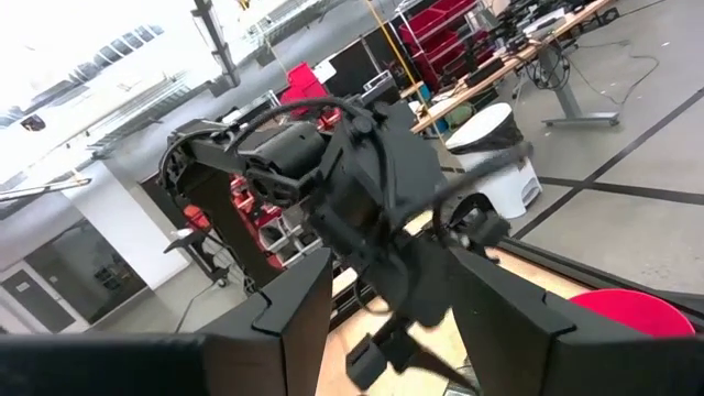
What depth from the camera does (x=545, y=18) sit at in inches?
97.03

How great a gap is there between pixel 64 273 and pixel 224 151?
5600 mm

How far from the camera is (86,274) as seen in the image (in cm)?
461.9

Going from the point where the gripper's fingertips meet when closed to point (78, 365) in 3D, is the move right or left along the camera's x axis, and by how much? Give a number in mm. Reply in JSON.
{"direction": "left", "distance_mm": 38}

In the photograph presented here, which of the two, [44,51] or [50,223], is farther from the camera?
[50,223]

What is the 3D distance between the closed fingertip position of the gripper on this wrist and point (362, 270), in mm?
184

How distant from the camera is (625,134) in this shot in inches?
89.24

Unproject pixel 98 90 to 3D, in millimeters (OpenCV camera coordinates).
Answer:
(-2797, -1204, 3859)

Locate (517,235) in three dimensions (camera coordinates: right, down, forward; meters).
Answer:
(0.948, 0.204, 2.055)

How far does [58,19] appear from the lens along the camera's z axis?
297.3cm

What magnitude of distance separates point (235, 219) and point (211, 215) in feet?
0.132

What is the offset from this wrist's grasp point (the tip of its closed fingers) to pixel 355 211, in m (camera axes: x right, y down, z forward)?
(-0.009, -0.010, 0.151)

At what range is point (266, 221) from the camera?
7.678 ft

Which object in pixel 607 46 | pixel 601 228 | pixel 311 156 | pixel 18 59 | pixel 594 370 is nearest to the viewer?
pixel 594 370

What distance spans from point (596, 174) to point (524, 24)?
4.366 feet

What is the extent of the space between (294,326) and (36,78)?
4489 millimetres

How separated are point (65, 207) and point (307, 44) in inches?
147.69

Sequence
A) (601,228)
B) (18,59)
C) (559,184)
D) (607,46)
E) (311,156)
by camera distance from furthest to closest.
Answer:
(607,46) → (18,59) → (559,184) → (601,228) → (311,156)

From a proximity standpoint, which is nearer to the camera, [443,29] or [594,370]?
[594,370]

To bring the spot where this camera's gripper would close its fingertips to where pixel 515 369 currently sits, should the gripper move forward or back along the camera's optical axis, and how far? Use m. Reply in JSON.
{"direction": "back", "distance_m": 0.040}

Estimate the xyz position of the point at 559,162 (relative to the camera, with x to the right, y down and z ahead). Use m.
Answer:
(1.425, -0.266, 2.453)

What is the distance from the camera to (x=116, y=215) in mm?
4737

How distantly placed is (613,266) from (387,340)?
5.293 feet

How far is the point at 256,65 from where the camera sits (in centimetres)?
477.2

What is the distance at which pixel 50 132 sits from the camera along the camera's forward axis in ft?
12.251

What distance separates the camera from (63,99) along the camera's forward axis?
366.9 centimetres

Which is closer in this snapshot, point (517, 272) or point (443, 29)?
point (517, 272)
